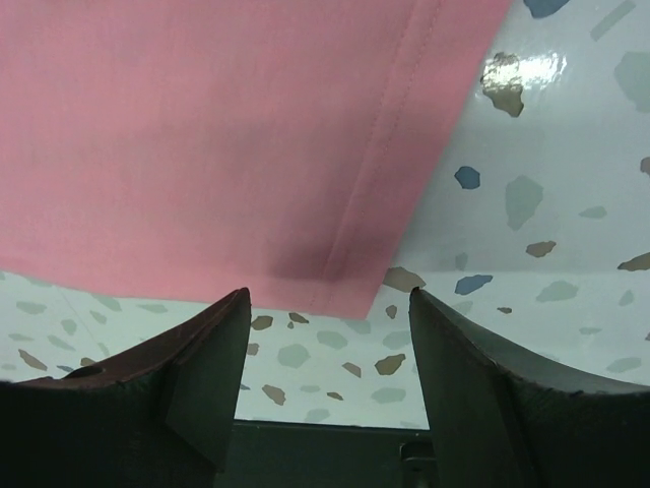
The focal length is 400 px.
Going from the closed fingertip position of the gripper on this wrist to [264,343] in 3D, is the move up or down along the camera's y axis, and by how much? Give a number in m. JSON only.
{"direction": "down", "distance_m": 0.029}

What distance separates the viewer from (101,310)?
0.204 metres

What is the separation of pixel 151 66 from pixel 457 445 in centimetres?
13.9

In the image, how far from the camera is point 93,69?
0.418ft

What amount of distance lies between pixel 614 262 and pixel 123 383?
0.542 ft

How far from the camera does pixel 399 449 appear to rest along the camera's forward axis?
24.9 centimetres

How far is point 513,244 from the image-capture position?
0.492 ft

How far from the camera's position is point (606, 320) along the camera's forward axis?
168mm

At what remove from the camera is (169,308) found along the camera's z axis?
0.197 meters

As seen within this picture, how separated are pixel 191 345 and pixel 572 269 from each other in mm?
141

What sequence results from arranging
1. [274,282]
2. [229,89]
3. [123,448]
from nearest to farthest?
[123,448] < [229,89] < [274,282]

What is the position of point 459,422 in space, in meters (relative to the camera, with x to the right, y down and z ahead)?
(0.030, 0.040, 0.093)

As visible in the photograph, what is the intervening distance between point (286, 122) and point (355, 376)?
0.139 m

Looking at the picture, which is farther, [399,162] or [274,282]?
[274,282]

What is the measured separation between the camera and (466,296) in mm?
169

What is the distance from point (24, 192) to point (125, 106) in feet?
0.222

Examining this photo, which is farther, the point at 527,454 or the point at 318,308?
the point at 318,308

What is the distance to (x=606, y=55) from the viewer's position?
0.355 ft

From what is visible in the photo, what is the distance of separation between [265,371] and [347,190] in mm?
124

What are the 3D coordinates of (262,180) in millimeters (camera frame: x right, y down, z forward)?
(-26, -25, 146)

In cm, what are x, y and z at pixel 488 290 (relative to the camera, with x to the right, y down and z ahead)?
(6.4, 1.7, 16.5)

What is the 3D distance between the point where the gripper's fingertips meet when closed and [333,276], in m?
0.022

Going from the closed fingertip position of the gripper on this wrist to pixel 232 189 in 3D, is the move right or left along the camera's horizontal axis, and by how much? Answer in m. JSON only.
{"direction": "left", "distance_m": 0.036}

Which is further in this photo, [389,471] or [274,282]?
[389,471]

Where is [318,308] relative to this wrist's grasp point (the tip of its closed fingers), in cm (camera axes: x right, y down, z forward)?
(-0.5, 0.9, 3.5)

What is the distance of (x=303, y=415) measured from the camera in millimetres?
244

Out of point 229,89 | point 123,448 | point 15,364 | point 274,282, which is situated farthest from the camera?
point 15,364
